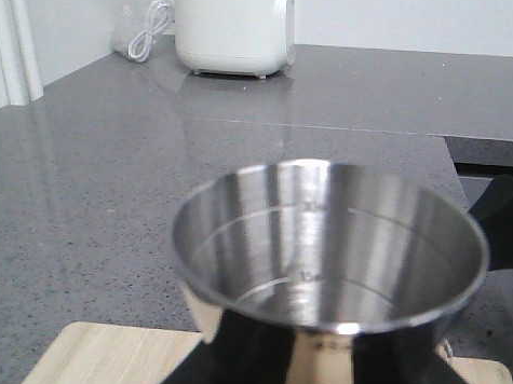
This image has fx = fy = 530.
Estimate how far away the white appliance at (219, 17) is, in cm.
85.3
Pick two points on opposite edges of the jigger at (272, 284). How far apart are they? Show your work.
Physical span ≈ 4.5 cm
Edges: (174, 223), (420, 375)
Apparent span = √((420 - 174)² + (375 - 223)²) = 289 px
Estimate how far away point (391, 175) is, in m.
0.105
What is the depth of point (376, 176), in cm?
10.7
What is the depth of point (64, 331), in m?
0.321
